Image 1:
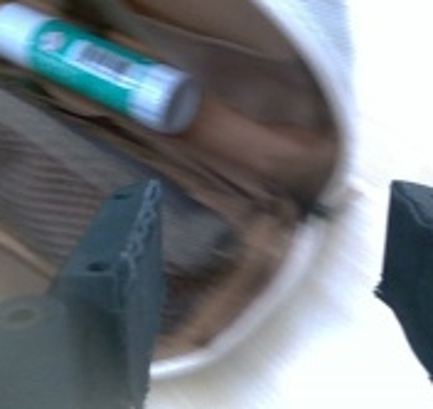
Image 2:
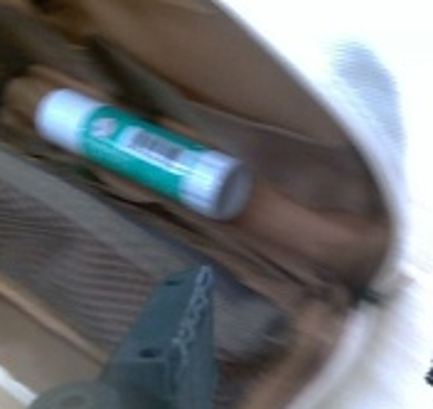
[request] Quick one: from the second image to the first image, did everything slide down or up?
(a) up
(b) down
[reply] (a) up
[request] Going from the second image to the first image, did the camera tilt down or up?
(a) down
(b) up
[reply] (a) down
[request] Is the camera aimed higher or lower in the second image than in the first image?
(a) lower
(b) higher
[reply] (b) higher
